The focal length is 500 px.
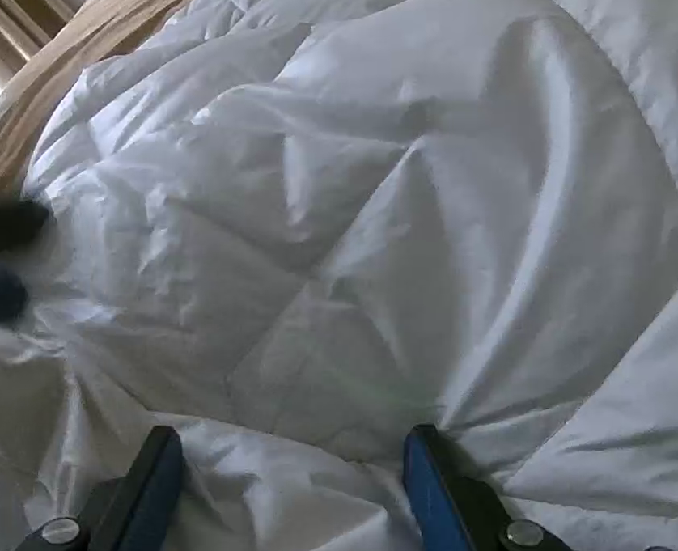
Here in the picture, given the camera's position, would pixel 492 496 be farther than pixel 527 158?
No

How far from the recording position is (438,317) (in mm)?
129

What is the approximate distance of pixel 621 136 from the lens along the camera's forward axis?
0.124m

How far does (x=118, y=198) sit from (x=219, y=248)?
0.049 meters

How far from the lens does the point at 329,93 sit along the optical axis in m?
0.159

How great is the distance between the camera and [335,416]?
126mm

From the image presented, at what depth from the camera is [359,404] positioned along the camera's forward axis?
12.6 cm

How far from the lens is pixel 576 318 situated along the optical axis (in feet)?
0.381

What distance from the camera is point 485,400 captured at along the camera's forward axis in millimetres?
118

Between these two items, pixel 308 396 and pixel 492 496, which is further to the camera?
pixel 308 396

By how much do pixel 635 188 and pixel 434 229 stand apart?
59 millimetres

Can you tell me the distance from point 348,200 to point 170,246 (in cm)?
5.4

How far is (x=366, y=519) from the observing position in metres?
0.104

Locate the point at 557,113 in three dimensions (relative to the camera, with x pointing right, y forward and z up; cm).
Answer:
(6.5, 13.3, 4.8)

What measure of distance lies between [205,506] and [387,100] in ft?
0.413

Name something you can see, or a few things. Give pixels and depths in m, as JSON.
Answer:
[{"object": "jacket", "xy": [459, 164], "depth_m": 0.139}]

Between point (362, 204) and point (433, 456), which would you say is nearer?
point (433, 456)

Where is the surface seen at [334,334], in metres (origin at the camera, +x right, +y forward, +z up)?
(-0.001, 0.132, -0.016)
